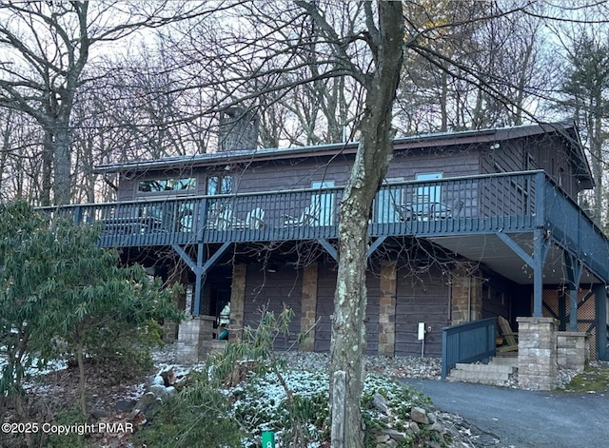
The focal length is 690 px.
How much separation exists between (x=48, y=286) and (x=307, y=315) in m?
10.6

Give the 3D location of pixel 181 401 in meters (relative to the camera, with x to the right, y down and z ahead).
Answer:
(-1.37, 1.97, 7.64)

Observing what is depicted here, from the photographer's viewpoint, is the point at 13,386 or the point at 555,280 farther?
the point at 555,280

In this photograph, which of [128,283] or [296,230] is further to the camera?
[296,230]

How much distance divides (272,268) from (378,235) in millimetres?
4868

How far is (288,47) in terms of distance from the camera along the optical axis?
7.79m

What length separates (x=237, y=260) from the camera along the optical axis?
19703 millimetres

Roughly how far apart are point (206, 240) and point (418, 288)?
5.51 metres

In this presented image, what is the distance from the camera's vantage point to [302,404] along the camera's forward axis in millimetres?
8297

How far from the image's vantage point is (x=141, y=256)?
2023cm

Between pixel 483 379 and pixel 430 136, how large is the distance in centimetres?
543

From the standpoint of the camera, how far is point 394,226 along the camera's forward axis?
15469 millimetres

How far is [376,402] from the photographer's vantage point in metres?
8.59

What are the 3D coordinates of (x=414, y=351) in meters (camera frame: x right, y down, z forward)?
(2.76, 3.20, 17.33)

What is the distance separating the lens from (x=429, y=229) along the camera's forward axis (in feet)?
49.5

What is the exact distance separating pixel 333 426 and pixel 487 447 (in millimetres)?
2835

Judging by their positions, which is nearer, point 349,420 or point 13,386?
point 349,420

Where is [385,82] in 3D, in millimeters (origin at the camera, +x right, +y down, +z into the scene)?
(817, -1424, 6930)

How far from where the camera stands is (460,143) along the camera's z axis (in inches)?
639

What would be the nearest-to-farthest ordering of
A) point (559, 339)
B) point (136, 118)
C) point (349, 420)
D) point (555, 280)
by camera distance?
point (349, 420) → point (136, 118) → point (559, 339) → point (555, 280)

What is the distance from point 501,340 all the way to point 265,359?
41.0 feet

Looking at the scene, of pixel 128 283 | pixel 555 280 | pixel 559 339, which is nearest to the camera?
pixel 128 283

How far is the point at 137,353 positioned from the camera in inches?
429
